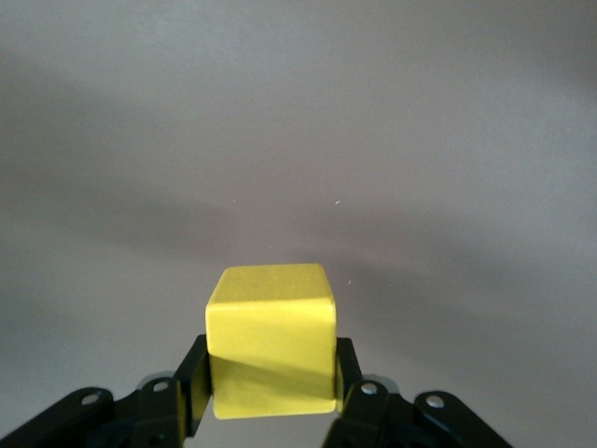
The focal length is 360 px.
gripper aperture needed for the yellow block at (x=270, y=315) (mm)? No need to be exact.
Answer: About 51 mm.
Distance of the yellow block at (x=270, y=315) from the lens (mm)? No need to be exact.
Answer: About 140 mm.
